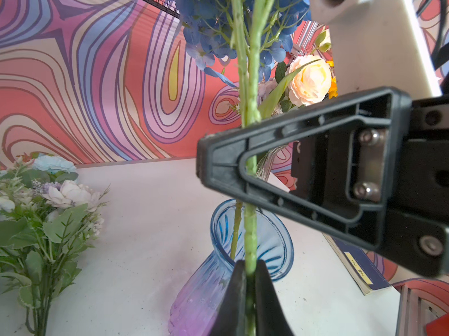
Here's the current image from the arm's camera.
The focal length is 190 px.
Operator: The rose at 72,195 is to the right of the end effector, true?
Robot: no
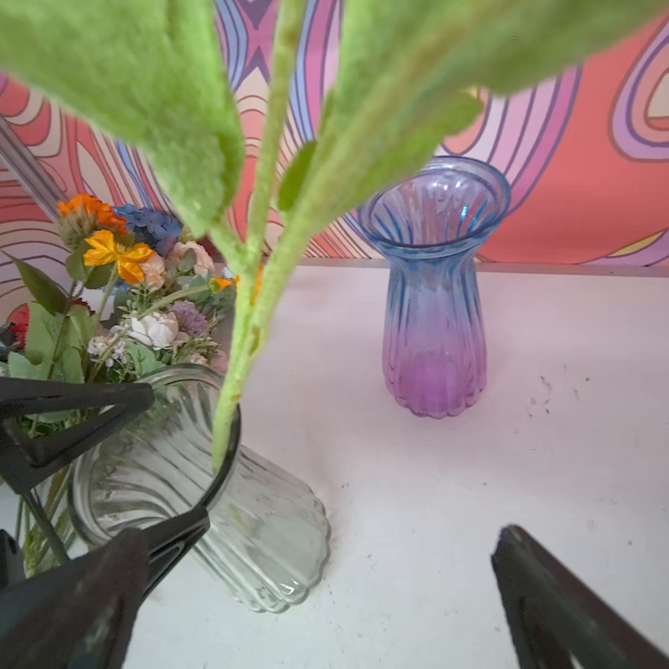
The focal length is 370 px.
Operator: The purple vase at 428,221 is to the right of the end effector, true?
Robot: yes
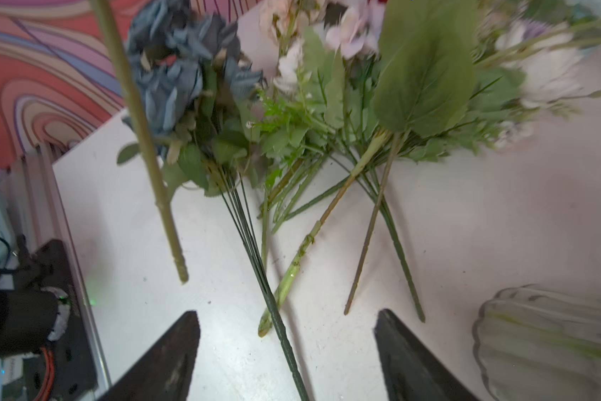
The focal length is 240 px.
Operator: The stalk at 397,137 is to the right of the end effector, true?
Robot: yes
